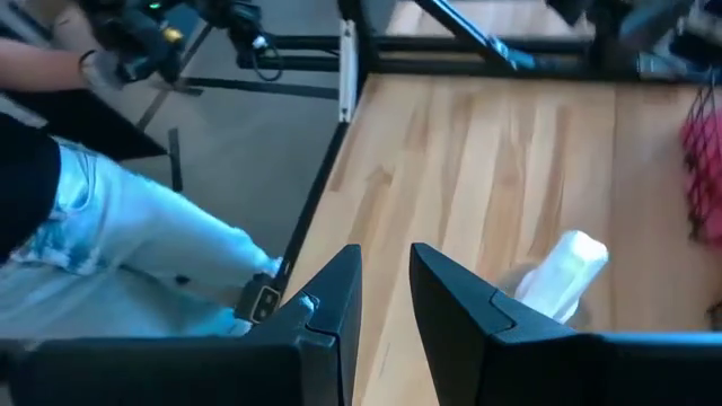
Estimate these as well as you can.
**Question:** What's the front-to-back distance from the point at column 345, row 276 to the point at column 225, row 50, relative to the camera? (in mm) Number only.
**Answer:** 2247

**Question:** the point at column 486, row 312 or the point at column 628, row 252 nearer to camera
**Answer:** point at column 486, row 312

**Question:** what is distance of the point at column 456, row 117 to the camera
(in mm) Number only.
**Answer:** 564

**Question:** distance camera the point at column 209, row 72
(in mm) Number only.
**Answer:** 2262

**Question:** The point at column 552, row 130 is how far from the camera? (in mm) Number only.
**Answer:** 513

